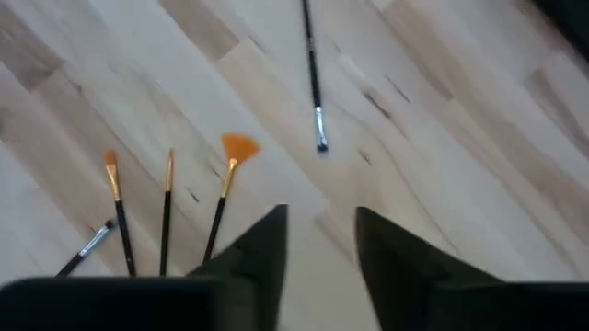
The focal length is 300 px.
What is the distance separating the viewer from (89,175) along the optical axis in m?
0.249

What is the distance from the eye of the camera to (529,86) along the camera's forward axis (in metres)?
0.242

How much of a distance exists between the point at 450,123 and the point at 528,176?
7.7cm

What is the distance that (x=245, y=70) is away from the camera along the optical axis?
247 millimetres

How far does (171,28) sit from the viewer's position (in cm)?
24.8

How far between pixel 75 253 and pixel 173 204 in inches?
3.67

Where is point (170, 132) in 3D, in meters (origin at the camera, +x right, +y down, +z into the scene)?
(-0.103, -0.028, 0.248)

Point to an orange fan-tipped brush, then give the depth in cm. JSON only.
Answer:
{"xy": [226, 188], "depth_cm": 24.5}

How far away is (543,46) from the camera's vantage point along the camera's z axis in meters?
0.242

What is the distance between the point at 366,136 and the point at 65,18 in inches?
10.67

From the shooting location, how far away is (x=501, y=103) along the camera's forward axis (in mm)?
242

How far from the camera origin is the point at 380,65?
0.244 m

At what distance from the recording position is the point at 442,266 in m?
0.063

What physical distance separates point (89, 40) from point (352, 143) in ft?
0.777

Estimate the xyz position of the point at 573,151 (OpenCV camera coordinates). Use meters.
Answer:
(0.225, -0.013, 0.241)
